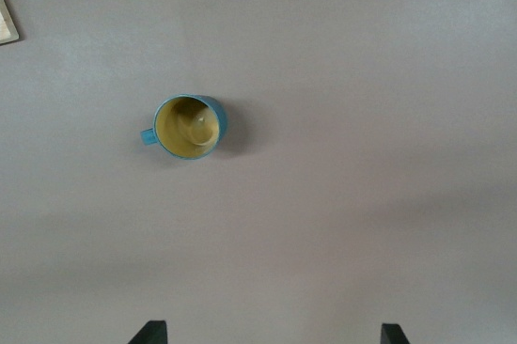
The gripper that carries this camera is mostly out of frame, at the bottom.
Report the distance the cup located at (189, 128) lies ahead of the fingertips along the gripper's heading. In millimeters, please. Approximately 400 millimeters
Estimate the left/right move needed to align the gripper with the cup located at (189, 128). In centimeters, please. 15.3 centimeters left
